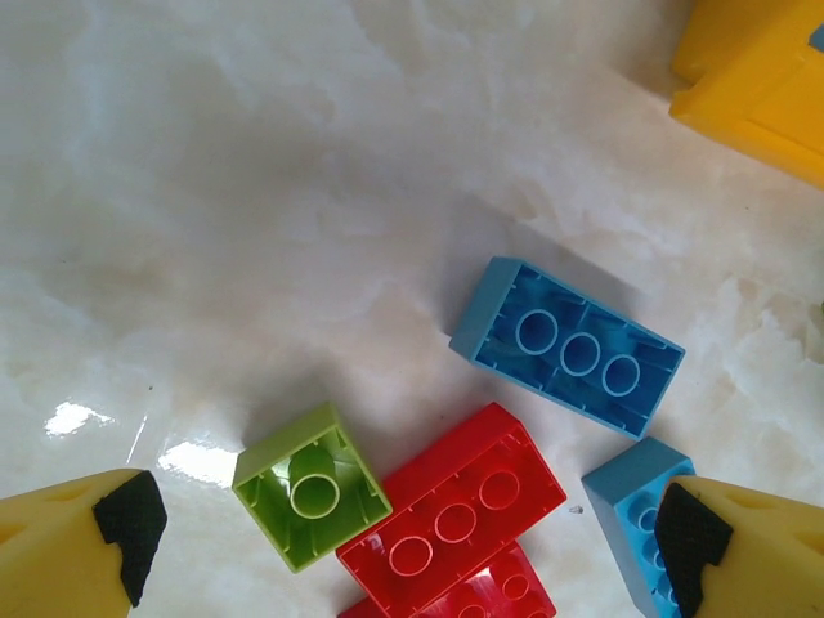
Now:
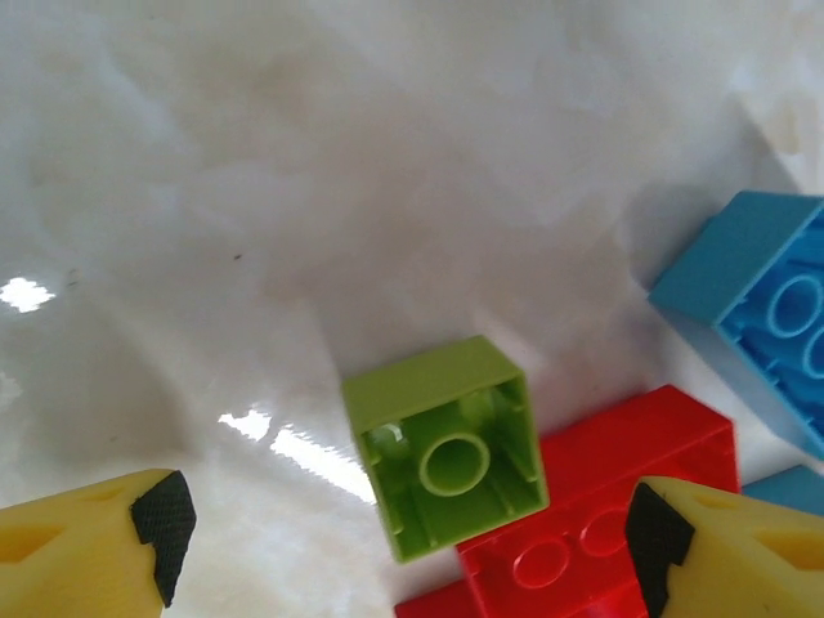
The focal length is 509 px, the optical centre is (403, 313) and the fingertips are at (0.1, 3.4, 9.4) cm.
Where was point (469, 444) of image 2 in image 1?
[323, 479]
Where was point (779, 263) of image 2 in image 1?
[506, 309]
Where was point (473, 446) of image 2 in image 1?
[325, 479]
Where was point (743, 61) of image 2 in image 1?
[468, 170]
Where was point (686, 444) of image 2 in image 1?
[491, 444]
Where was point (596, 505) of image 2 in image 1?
[441, 503]
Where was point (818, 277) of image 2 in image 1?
[545, 308]
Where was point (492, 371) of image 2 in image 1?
[317, 429]
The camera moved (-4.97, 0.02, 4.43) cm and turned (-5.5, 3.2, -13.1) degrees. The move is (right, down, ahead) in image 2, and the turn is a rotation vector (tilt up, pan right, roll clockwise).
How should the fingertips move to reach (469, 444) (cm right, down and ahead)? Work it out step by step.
Match in image 1: (323, 479)
Lens distortion: small
Without the rotation = (323, 479) rotated by (5.5, -3.2, 13.1) degrees = (266, 403)
Parallax in x = 266 − 469 = -203 px
Pixels from centre = 266 − 403 = -137 px
Depth = (focal length × move right − pixels from centre × move ahead) ÷ parallax = (509 × (-4.97) − (-137) × 4.43) ÷ (-203) = (-2529.73 − (-606.91)) ÷ (-203) = -1922.82 ÷ (-203) = 9.5 cm
Right of the camera = (x − centre x) × depth ÷ focal length = (469 − 403) × 9.5 ÷ 509 = 1.2 cm
Down from the camera = (y − centre y) × depth ÷ focal length = (444 − 313) × 9.5 ÷ 509 = 2.4 cm
Offset = (right, down, depth) − fingertips = (1.2, 2.4, 9.5) − (0.1, 3.4, 9.4) = (1.1, -1.0, 0.1) cm
Would the fingertips close on that exact spot? maybe
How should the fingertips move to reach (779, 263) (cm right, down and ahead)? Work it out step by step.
Match in image 1: (506, 309)
Lens distortion: small
Without the rotation = (506, 309) rotated by (5.5, -3.2, 13.1) degrees = (481, 281)
Parallax in x = 481 − 779 = -298 px
Pixels from centre = 481 − 403 = 78 px
Depth = (focal length × move right − pixels from centre × move ahead) ÷ parallax = (509 × (-4.97) − 78 × 4.43) ÷ (-298) = (-2529.73 − 345.54) ÷ (-298) = -2875.27 ÷ (-298) = 9.6 cm
Right of the camera ≈ 7.3 cm
Down from the camera ≈ -1.0 cm
Offset = (right, down, depth) − fingertips = (7.3, -1.0, 9.6) − (0.1, 3.4, 9.4) = (7.2, -4.4, 0.2) cm
Would the fingertips close on that exact spot? no
